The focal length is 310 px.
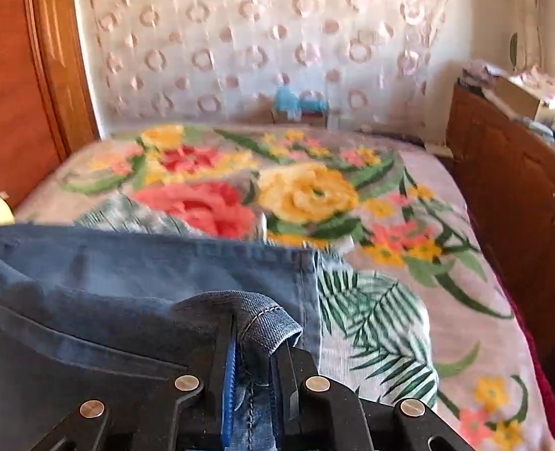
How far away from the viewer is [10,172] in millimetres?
804

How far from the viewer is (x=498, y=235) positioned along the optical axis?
118.9cm

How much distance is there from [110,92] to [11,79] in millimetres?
1178

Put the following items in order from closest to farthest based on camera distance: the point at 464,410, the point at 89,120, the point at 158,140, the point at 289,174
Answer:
the point at 464,410 < the point at 289,174 < the point at 158,140 < the point at 89,120

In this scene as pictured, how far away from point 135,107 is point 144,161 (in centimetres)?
117.7

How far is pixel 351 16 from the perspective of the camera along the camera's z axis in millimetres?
1453

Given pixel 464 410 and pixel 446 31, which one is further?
pixel 446 31

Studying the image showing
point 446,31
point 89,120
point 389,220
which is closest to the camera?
point 389,220

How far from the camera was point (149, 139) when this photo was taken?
112.4 centimetres

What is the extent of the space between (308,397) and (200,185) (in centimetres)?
85.7

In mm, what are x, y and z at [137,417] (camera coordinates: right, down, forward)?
(-33, 46, 60)

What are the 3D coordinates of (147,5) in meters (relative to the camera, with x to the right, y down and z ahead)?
(-0.754, -1.384, 1.458)

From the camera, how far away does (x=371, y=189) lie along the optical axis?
879 millimetres

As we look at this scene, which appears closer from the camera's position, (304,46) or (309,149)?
(309,149)

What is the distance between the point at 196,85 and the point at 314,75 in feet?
2.384

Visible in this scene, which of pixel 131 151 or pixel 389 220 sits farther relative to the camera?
pixel 131 151

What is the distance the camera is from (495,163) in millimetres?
1243

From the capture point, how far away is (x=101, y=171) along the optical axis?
2.950ft

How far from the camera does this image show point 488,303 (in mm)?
540

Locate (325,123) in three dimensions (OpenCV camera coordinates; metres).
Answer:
(0.279, -0.579, 1.697)

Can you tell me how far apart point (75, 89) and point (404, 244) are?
2166 millimetres

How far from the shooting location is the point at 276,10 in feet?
4.885

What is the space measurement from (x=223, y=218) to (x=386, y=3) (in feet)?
5.180
